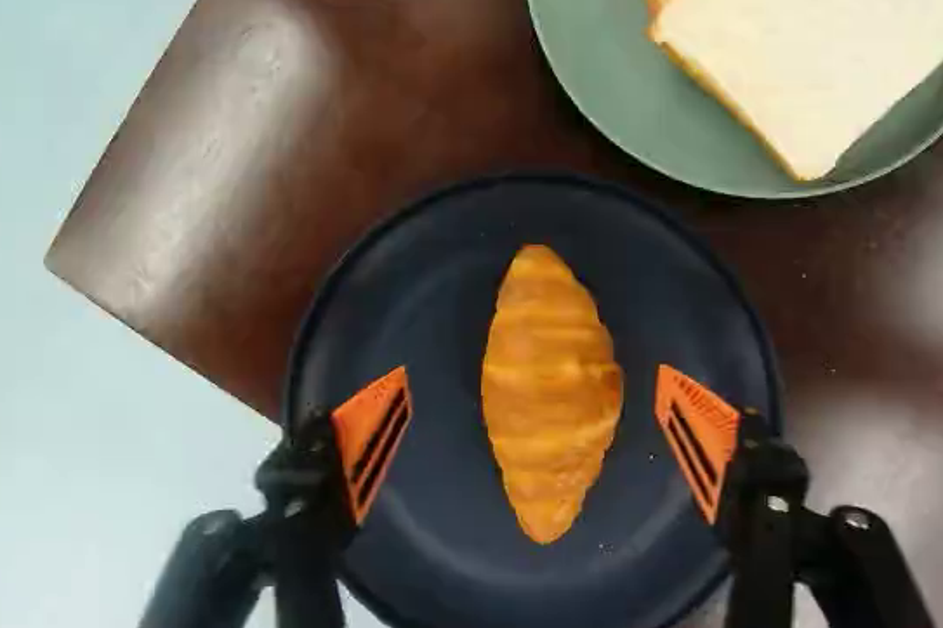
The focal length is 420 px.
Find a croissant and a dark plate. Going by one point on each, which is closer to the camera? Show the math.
Croissant: at (551, 396), depth ~ 17.8 cm
Dark plate: at (429, 569), depth ~ 22.2 cm
Comparison: 17.8 < 22.2
Closer to the camera: croissant
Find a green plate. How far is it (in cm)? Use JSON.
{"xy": [594, 66], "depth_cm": 21.9}
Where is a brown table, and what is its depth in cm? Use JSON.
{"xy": [221, 222], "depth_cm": 23.5}
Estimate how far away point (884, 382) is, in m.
0.225
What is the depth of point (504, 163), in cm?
23.1
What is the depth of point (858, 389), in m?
0.225
